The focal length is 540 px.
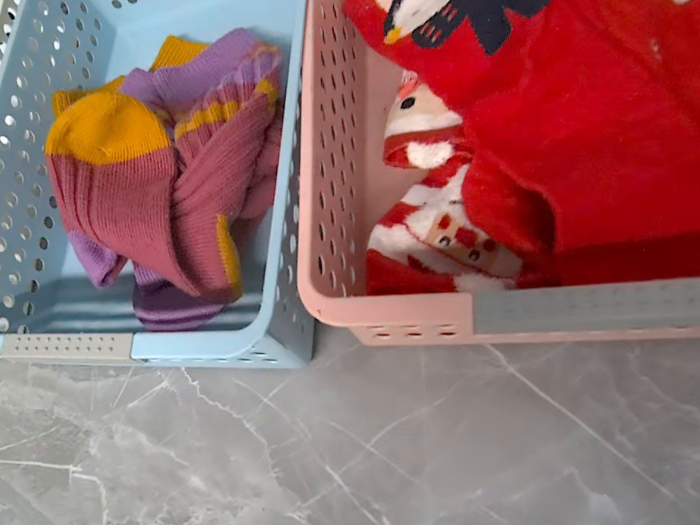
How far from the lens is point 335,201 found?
26.6 cm

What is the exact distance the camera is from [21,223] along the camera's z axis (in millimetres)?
321

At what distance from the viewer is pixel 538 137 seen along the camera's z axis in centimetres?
25.4

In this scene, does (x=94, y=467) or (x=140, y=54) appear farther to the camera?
(x=140, y=54)

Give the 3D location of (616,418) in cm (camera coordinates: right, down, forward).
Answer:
(11.1, 6.4, 25.7)

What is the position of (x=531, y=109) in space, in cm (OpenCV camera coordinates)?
(7.5, -6.1, 25.9)

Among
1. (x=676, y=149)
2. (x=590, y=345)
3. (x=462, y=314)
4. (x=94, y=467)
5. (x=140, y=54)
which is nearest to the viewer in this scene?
(x=462, y=314)

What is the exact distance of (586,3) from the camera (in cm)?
27.5

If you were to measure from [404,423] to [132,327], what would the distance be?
0.175 meters

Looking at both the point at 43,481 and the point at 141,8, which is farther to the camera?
the point at 141,8

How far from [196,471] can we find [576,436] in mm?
186

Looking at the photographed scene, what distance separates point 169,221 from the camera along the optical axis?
0.900 ft

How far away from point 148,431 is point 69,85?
0.806ft

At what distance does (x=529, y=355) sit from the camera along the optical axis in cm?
27.4

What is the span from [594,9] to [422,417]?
0.188 metres

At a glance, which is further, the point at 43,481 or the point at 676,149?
the point at 43,481

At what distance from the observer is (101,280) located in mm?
290

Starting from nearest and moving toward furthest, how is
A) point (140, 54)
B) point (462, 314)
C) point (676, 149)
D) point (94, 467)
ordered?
1. point (462, 314)
2. point (676, 149)
3. point (94, 467)
4. point (140, 54)

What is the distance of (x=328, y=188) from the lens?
0.842 feet

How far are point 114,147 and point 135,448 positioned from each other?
0.164 m

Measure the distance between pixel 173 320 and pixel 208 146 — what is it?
9.8cm

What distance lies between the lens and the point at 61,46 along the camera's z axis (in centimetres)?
36.7

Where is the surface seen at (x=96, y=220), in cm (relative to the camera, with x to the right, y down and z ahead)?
(-13.5, -2.2, 26.7)
